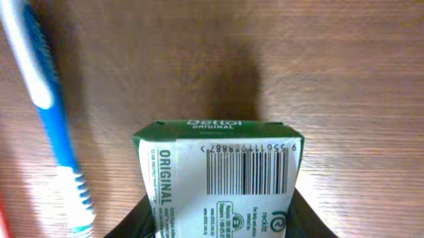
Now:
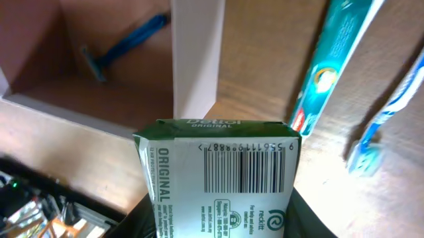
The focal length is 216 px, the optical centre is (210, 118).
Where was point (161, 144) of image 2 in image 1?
moved
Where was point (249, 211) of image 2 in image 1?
moved
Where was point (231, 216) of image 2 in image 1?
moved
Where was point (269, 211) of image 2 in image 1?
moved
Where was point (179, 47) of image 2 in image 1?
out of view
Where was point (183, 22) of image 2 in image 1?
out of view
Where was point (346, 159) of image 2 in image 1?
out of view
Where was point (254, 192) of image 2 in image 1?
moved
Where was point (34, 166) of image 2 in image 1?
out of view
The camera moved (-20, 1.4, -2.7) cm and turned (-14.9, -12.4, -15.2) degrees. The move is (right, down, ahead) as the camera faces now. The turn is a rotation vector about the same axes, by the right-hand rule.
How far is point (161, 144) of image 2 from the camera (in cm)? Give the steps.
Match in image 1: it moved, so can't triangulate
Depth by eye ≈ 6.8 cm
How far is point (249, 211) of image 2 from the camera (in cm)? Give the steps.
Match in image 1: it moved, so can't triangulate
Depth by eye ≈ 7.1 cm
